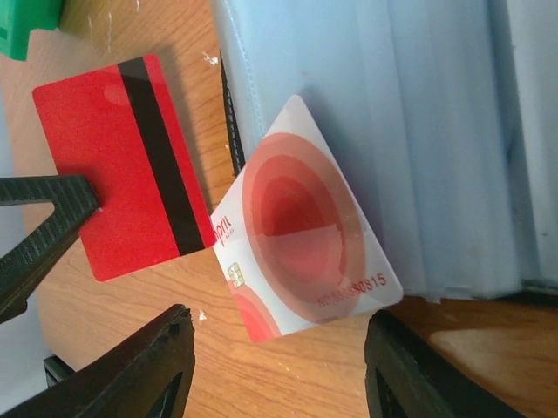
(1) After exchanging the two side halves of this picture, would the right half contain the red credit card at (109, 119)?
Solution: yes
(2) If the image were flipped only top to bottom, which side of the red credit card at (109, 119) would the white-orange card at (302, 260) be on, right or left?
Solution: right
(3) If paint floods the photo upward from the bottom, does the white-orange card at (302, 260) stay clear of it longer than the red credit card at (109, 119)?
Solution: no
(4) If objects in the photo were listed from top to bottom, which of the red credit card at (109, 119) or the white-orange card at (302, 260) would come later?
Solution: the white-orange card
